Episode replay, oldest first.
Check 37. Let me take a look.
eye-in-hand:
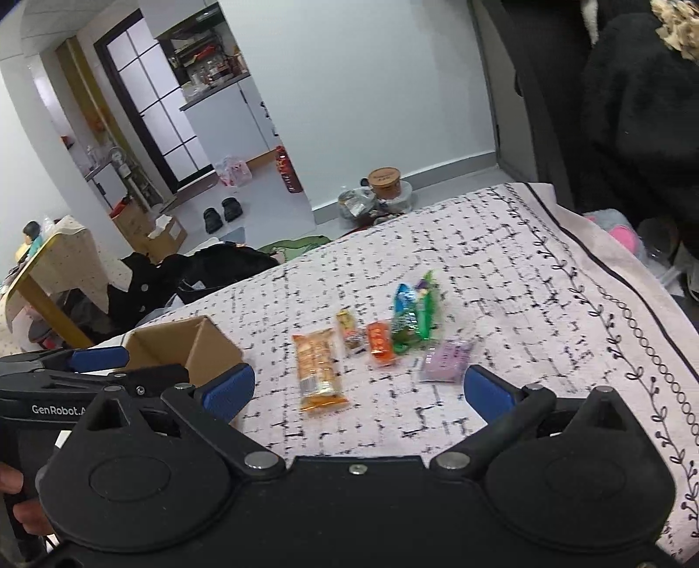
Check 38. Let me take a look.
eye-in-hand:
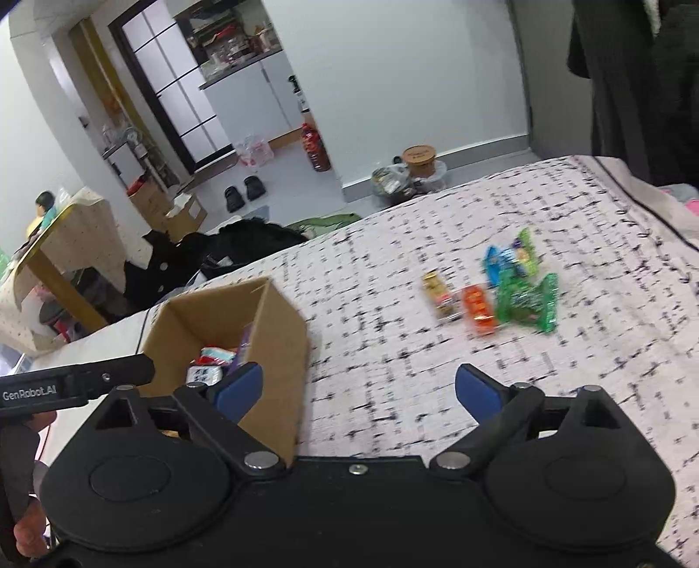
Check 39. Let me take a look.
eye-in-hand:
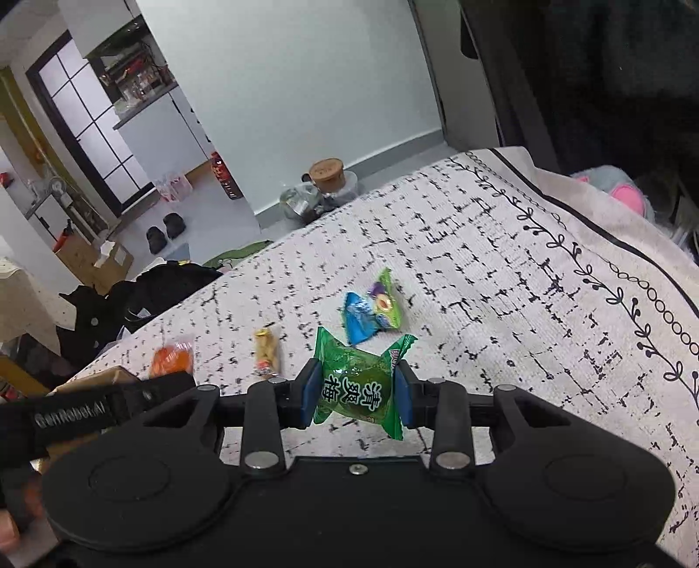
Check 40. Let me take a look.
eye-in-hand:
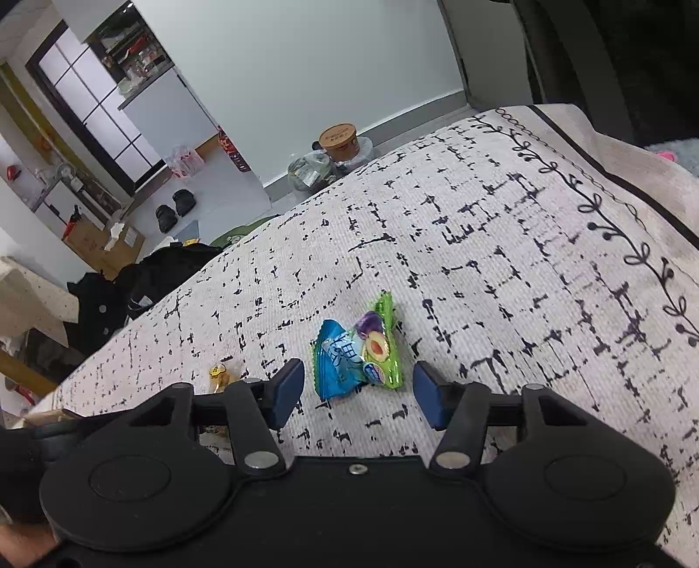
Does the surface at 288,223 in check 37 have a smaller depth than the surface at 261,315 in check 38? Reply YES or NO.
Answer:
NO.
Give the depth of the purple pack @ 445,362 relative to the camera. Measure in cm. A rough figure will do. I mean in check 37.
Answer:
29 cm.
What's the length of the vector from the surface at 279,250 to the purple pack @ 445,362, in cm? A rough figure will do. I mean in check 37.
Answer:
127 cm.
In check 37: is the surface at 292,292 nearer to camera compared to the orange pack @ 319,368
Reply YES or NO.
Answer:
NO.
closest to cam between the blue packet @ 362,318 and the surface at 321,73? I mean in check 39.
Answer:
The blue packet @ 362,318.
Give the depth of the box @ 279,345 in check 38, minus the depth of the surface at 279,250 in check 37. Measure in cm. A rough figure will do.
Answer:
-117 cm.
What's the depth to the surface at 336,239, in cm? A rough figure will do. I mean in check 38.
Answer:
45 cm.
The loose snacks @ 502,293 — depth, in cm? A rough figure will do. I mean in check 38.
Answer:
28 cm.
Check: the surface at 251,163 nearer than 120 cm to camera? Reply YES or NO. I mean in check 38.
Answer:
NO.
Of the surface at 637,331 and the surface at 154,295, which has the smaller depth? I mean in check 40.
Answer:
The surface at 637,331.
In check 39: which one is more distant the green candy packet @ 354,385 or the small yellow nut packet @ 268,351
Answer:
The small yellow nut packet.
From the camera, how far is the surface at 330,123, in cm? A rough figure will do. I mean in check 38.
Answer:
124 cm.
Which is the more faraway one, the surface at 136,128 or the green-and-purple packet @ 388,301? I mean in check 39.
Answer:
The surface at 136,128.
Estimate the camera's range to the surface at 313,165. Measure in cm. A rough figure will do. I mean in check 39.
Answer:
123 cm.
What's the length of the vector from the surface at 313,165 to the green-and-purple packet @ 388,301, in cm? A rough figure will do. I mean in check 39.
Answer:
111 cm.
